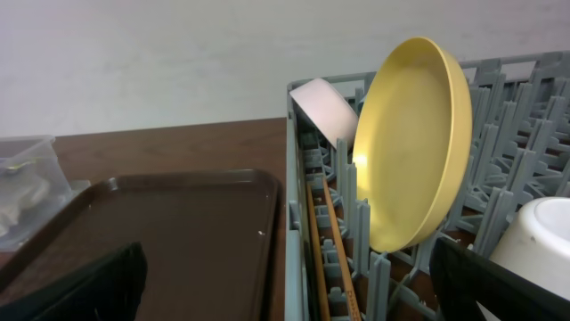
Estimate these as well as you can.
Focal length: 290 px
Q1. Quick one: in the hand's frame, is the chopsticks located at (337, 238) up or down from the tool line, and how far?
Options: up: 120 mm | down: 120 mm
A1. down: 120 mm

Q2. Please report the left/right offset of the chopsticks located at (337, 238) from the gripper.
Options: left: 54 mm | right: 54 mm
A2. right: 54 mm

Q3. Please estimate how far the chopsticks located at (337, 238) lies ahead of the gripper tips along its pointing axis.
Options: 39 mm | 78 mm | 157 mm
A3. 157 mm

